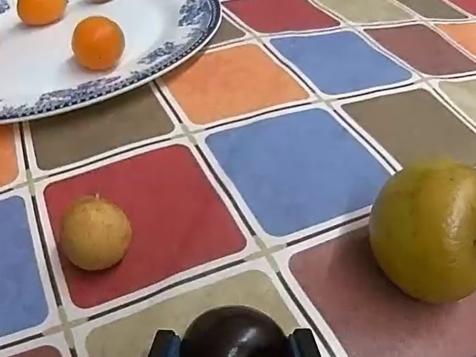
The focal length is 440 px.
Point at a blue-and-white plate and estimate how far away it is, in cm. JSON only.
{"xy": [169, 15], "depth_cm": 27.3}
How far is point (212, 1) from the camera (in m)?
0.27
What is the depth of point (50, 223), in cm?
16.8
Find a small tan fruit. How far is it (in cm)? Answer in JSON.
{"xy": [93, 227], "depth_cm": 14.0}
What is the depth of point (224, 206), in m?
0.17
